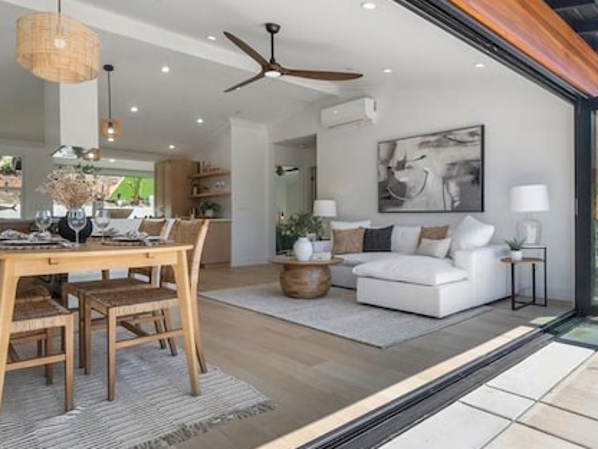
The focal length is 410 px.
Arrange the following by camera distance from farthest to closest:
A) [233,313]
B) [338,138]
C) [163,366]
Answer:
[338,138], [233,313], [163,366]

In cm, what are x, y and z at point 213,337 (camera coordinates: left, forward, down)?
(66, 318, 87)

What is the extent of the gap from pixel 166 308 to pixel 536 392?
7.06 feet

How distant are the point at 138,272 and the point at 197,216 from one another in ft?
16.0

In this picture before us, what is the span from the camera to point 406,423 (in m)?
1.86

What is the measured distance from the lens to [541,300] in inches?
177

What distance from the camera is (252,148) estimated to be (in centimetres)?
818

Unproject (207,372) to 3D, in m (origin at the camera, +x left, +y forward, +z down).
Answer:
(0.55, 2.46, 0.89)

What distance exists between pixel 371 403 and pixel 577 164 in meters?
3.09

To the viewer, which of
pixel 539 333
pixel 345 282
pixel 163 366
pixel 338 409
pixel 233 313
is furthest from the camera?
pixel 345 282

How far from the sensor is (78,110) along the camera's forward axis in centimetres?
493

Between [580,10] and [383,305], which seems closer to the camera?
[580,10]

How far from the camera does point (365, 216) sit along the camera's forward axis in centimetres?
666

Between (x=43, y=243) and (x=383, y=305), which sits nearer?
(x=43, y=243)

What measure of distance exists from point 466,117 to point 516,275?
6.86ft

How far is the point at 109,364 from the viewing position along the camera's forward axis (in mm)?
2084

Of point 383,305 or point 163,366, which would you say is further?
point 383,305

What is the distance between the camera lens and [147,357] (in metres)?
2.74

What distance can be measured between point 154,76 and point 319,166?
3006mm

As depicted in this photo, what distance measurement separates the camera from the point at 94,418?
191 cm

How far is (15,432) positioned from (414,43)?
4715 millimetres

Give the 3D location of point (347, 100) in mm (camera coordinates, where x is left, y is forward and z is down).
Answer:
(-785, 6818, -2024)

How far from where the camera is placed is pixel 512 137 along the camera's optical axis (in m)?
4.95
